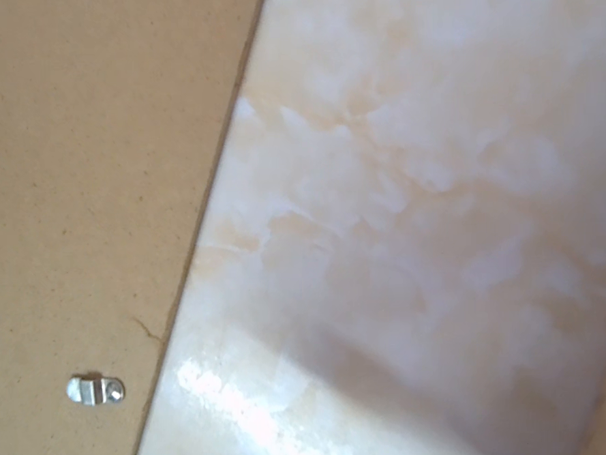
Prompt: From the camera's point of view, which is nearer: the surface at (343,279) or the surface at (144,453)? Reply in plain English.
Response: Going with the surface at (343,279).

Prompt: The surface at (185,430) — depth, in cm? Reply in plain English.
Response: Looks like 13.6 cm.

Prompt: How far is the surface at (568,234) from me, looking through this camera, in cm? Reply in plain English.
Response: That's 10.0 cm.

Prompt: Determine the distance from the surface at (185,430) to the surface at (343,279). [cm] Reply in plain English.
Response: Around 6.7 cm.

Prompt: Next, the distance between the surface at (144,453) and the surface at (149,241). [cm] Reply in plain English.
Response: That's roughly 6.4 cm.

Prompt: Could you estimate how far the surface at (533,301) is from the camera, in cm? Reply in plain English.
Response: 10.3 cm from the camera.

Prompt: What depth would a depth sensor at the camera report for the surface at (149,241), in cm? Reply in plain English.
Response: I'd say 13.6 cm.

